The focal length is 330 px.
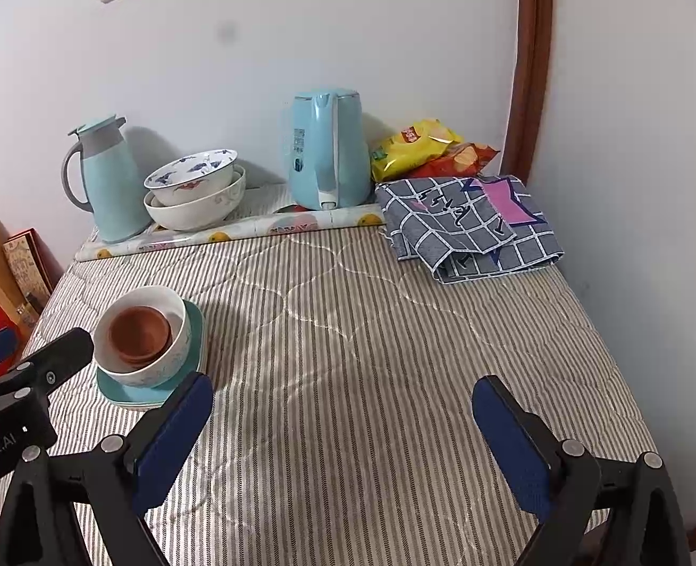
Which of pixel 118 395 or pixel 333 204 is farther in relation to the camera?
pixel 333 204

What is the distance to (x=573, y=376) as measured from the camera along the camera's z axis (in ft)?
1.034

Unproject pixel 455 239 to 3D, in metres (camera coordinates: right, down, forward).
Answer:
(0.147, -0.059, 0.428)

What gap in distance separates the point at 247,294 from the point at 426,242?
24.7 cm

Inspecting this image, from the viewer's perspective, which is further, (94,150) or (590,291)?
(590,291)

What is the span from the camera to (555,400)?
0.296 m

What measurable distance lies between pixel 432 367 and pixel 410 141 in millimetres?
416

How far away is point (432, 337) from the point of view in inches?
14.57

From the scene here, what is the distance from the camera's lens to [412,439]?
0.283m

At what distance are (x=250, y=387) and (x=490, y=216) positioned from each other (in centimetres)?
41.5

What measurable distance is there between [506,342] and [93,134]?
0.721 m

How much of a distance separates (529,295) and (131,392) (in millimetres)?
533

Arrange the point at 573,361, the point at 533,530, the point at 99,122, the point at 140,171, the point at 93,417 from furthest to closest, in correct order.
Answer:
the point at 140,171, the point at 99,122, the point at 573,361, the point at 93,417, the point at 533,530

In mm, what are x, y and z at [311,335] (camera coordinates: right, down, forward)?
(-42, 61, 376)

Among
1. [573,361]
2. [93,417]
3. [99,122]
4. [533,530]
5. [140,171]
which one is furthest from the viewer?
[140,171]

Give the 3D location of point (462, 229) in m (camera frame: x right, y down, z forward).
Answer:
(0.171, -0.080, 0.462)

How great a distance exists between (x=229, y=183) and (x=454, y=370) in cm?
46.9

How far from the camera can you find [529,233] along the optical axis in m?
0.454

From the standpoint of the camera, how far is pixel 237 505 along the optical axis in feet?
0.768

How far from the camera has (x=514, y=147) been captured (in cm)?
63.1

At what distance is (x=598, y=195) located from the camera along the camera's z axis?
443mm

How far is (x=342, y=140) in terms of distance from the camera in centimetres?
47.5

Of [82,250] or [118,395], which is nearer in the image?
[118,395]
